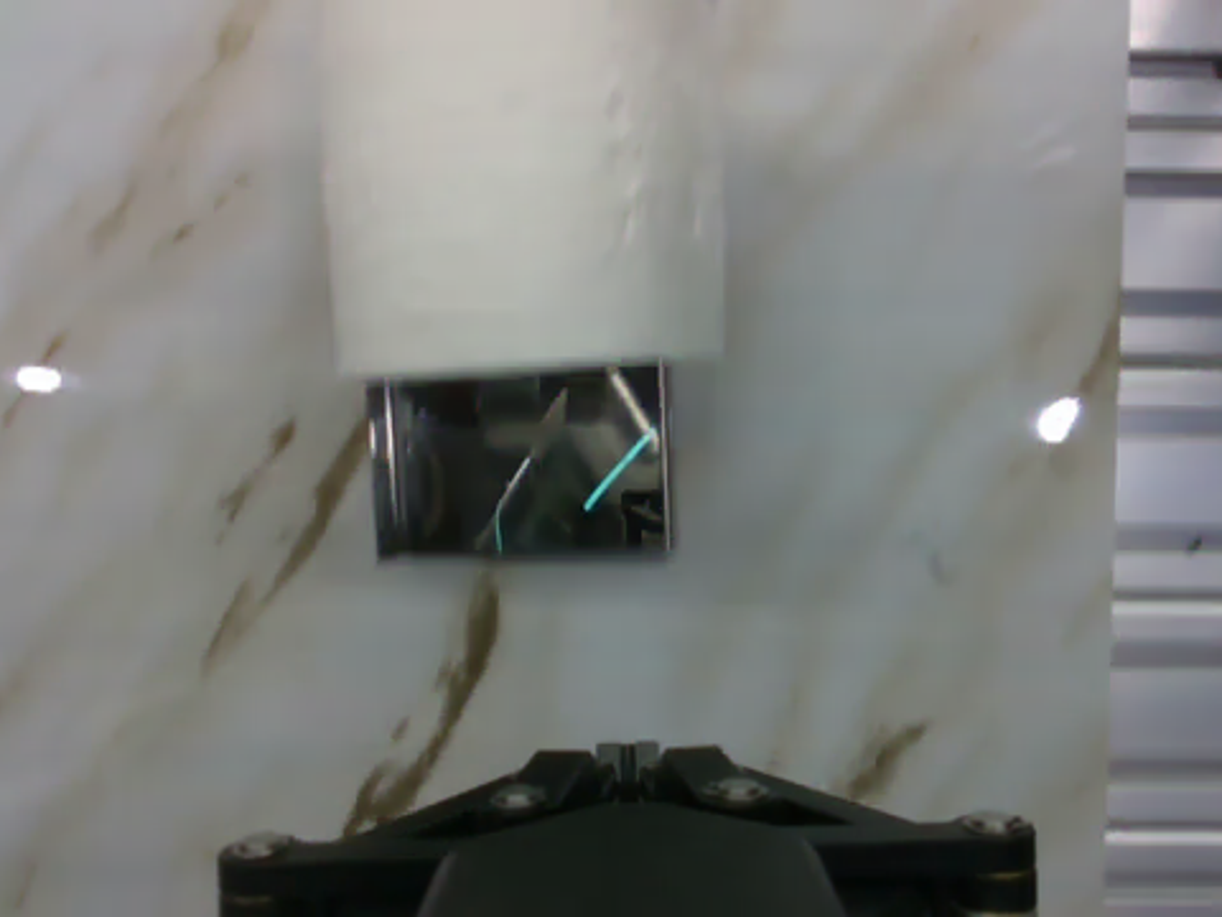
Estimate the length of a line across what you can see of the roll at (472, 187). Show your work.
Real span: about 11.2 cm
Opposite edges: (324, 190), (721, 183)
Apparent span = sqrt((721 - 324)^2 + (190 - 183)^2) = 397 px
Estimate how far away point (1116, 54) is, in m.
0.391
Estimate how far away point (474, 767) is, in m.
0.406
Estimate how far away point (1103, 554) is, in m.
0.399
